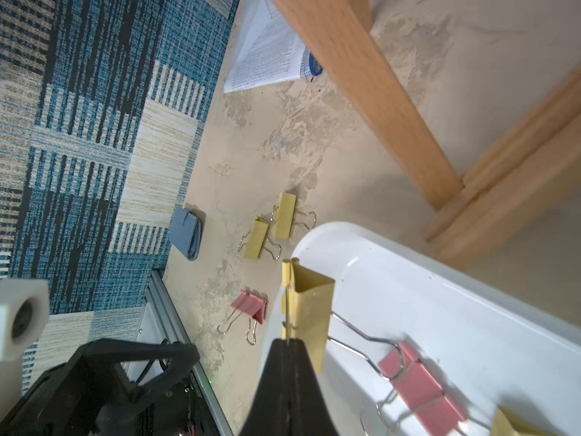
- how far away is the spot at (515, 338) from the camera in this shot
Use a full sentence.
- Seen from the camera, the spot at (515, 338) lies at a depth of 6.0 in.
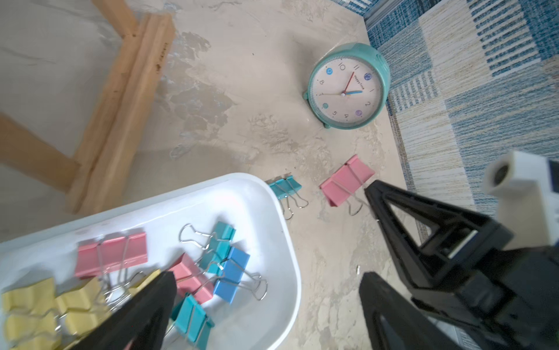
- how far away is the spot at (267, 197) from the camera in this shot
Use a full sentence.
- Seen from the camera, the spot at (267, 197) lies at a depth of 8.6 in.
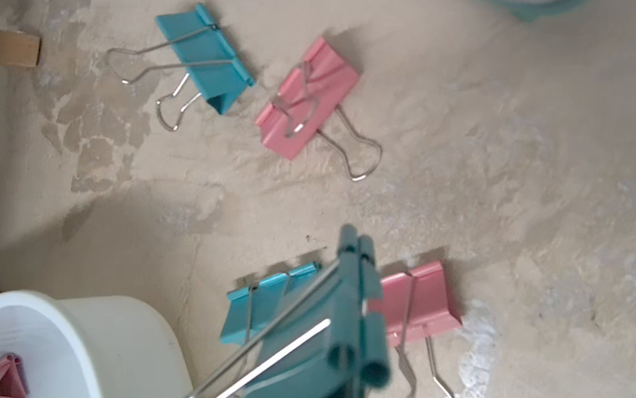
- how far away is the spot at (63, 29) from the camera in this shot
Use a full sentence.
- Seen from the camera, the spot at (63, 29) lies at a depth of 11.7 in.
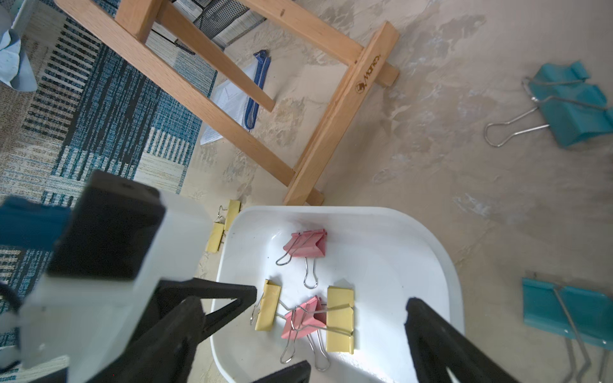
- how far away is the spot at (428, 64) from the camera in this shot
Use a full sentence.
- Seen from the camera, the spot at (428, 64) lies at a depth of 8.8 in.
